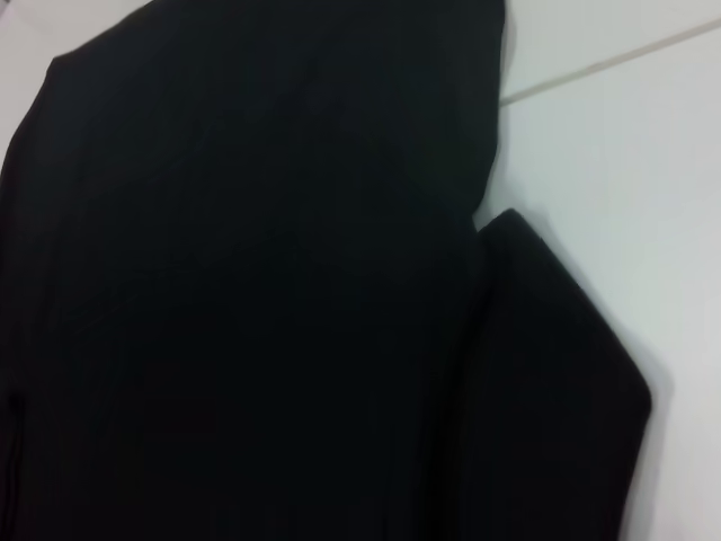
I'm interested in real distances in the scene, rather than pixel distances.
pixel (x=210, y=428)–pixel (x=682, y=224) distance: 0.238 metres
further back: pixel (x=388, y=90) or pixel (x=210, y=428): pixel (x=388, y=90)
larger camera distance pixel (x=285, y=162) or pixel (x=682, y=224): pixel (x=285, y=162)
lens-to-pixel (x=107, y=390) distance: 0.414 metres
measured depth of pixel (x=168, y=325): 0.412 metres
